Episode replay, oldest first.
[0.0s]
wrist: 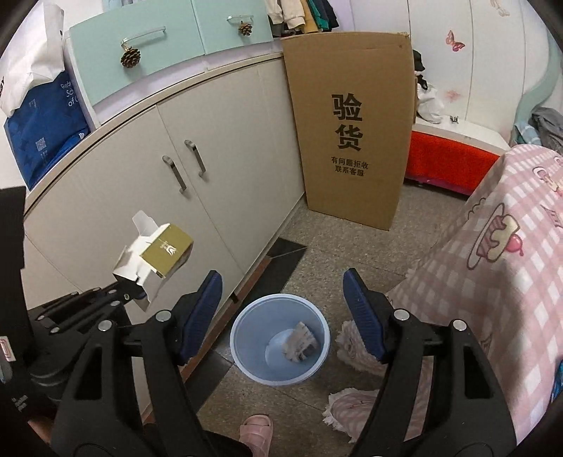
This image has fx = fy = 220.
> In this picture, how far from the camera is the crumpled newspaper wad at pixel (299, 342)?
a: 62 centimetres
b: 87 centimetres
a
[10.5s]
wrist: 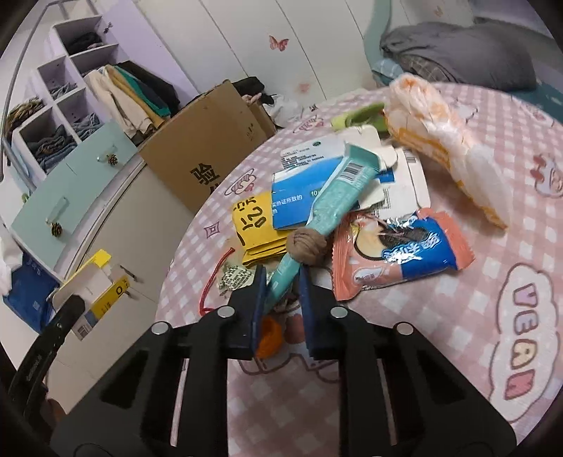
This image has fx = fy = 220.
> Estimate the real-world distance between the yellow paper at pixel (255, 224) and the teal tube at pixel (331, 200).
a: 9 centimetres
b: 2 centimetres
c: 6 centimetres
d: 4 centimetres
c
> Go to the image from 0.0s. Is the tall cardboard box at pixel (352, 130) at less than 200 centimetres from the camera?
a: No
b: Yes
b
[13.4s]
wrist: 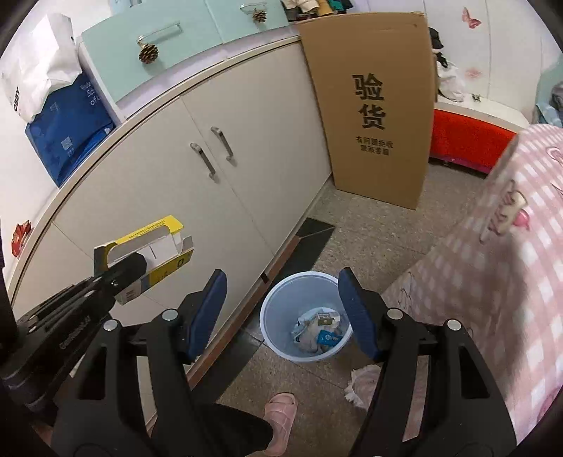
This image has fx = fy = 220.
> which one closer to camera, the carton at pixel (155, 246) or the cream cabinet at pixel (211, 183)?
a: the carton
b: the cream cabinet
a
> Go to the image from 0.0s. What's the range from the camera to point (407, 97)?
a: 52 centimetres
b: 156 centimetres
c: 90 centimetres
a
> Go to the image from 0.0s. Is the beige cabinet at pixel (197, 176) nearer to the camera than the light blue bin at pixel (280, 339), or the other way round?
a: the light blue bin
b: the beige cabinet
b
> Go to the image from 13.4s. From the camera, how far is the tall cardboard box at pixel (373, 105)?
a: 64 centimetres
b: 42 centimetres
a
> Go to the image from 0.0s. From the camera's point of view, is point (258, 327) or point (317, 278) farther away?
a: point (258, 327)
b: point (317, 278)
b
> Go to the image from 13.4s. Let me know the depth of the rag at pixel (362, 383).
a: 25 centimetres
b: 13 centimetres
a
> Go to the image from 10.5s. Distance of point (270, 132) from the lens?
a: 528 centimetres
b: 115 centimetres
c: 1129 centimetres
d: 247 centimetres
b
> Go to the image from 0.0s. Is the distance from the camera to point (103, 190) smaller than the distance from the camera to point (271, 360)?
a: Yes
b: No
a
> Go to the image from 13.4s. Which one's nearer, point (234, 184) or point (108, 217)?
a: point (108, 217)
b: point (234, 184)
a
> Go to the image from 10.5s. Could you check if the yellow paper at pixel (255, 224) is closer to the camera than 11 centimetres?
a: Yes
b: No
b
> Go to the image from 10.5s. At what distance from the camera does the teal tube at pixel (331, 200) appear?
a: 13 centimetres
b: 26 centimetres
a
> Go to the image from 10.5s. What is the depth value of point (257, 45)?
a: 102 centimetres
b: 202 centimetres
a
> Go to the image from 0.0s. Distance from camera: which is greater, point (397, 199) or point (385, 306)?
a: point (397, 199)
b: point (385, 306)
a
